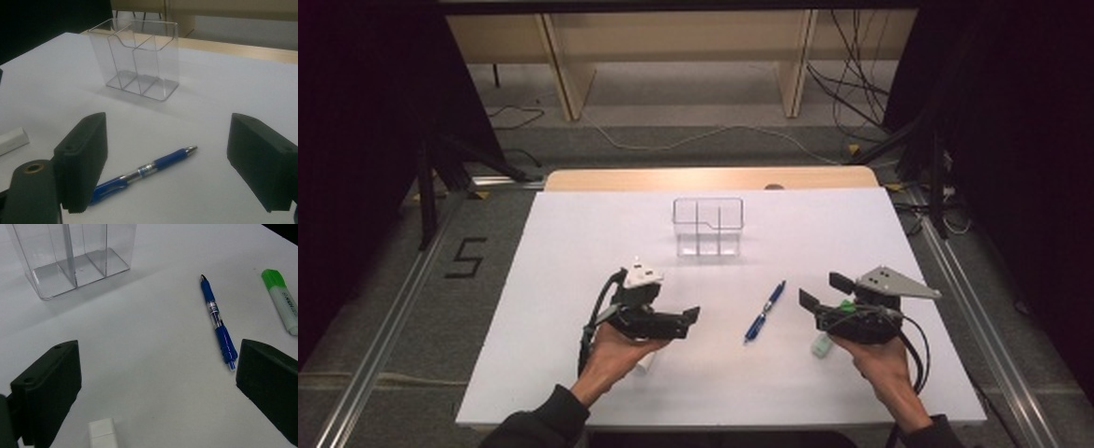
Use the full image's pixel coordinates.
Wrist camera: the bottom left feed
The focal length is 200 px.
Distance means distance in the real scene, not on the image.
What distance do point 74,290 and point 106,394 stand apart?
137 millimetres

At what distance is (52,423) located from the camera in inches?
2.76

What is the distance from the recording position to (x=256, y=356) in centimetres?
8.6

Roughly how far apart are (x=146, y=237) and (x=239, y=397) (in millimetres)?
281

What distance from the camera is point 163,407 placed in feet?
0.613

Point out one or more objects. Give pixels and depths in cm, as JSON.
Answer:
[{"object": "green highlighter", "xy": [286, 303], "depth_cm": 28.1}]

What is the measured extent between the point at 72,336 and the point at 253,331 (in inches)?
8.66

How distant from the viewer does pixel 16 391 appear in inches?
2.37

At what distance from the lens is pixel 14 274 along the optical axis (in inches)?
9.66

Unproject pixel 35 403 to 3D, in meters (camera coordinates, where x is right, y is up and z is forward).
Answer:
(-0.035, -0.021, 0.061)

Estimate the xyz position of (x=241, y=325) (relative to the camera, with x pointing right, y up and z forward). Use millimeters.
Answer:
(119, 14, 263)

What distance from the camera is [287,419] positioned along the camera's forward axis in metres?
0.074

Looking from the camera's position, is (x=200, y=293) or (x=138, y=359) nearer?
(x=138, y=359)

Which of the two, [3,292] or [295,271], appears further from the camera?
[295,271]

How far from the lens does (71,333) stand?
213mm

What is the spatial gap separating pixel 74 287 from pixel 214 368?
0.188 m

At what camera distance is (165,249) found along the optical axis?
330 mm

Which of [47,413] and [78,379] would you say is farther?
[78,379]
